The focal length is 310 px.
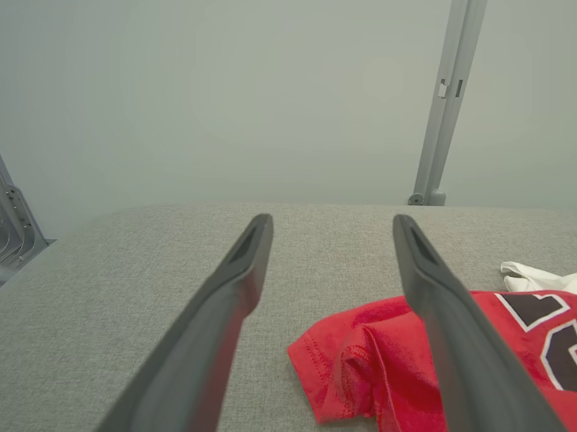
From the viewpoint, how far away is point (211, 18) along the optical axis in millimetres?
558

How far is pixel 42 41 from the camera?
60.3cm

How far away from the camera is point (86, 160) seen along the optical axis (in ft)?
2.40

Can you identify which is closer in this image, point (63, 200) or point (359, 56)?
point (359, 56)

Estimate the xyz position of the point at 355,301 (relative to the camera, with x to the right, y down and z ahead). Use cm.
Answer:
(5.8, 7.4, 26.0)

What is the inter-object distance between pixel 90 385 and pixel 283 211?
0.26 meters

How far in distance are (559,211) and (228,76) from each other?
2.042 ft

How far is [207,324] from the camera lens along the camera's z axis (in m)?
0.07

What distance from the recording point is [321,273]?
29.2 cm

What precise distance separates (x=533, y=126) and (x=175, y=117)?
2.581ft

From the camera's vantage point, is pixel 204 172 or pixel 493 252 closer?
pixel 493 252

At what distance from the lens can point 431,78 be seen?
0.57 m

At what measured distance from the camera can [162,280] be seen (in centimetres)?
30.0

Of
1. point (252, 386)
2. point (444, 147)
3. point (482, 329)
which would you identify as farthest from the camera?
point (444, 147)

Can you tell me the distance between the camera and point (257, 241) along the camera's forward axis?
0.309 feet

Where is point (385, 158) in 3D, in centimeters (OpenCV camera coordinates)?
(22.1, -13.2, 66.8)

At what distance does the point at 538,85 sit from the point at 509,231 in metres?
0.44

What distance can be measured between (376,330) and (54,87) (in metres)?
0.78

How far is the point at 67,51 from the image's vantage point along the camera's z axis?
0.61 m

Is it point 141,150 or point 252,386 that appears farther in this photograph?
point 141,150

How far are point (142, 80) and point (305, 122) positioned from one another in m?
0.33

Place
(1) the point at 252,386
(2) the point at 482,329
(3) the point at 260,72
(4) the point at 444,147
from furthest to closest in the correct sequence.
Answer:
(4) the point at 444,147 > (3) the point at 260,72 > (1) the point at 252,386 > (2) the point at 482,329

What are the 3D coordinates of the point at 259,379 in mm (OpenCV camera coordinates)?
(-19, 111, 211)
